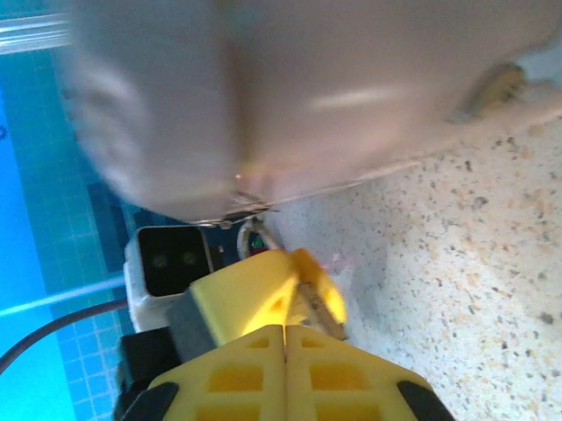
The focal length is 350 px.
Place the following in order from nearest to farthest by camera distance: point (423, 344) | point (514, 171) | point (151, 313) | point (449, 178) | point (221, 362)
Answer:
point (221, 362)
point (514, 171)
point (449, 178)
point (423, 344)
point (151, 313)

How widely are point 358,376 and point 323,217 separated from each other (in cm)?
19.9

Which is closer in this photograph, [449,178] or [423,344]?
[449,178]

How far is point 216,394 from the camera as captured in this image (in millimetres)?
60

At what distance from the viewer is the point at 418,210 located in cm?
14.3

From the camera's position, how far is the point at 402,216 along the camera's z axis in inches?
6.18

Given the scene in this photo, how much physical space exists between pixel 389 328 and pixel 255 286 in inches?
4.27

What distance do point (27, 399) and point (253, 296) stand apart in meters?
0.727

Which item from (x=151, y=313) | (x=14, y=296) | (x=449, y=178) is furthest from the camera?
(x=14, y=296)

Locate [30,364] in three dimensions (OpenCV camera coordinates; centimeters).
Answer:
(-45.0, 27.7, 62.4)

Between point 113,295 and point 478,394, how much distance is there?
663mm

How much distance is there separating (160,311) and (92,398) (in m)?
0.595

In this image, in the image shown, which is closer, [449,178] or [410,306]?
[449,178]

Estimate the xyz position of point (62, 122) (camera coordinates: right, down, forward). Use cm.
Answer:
(-42.4, -17.0, 68.0)

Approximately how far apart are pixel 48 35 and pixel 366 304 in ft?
2.569

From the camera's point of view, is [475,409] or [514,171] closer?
[514,171]

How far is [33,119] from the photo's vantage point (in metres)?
0.672

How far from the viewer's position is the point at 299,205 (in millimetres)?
327

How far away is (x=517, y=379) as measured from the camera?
111mm

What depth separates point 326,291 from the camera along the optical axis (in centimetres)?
13.5

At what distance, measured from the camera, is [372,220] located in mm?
186

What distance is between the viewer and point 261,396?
0.060 m

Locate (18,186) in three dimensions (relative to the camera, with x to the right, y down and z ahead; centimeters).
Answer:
(-49.1, -4.5, 65.4)
